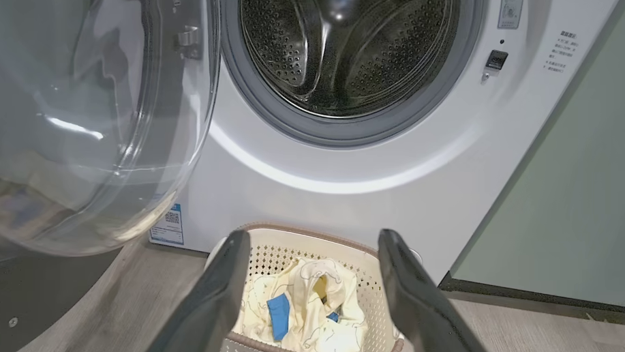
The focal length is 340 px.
Question: Which is the closer of the two, the point at (184, 266) or the steel drum located at (350, 26)? Tell me briefly.
Answer: Should be the steel drum located at (350, 26).

Question: Which is the closer of the two, the point at (621, 48) or the point at (557, 176)? Tell me briefly.
Answer: Should be the point at (621, 48).

Question: Depth of the point at (273, 45) from the viewer? Tell me briefly.
Answer: Maybe 466 millimetres.

Question: How far apart, point to point, are the steel drum located at (350, 26) and the point at (184, 266)? Tell me briefly.
Answer: Around 552 millimetres, point to point.

Question: Has the point at (351, 109) got more than 200 millimetres of space between it and the camera?
Answer: Yes

Question: Depth estimate for the point at (541, 149), please. Tell me briefly.
Answer: 481 millimetres.

Question: Report the depth value at the point at (416, 108). Tell me briefly.
Answer: Close to 482 millimetres.

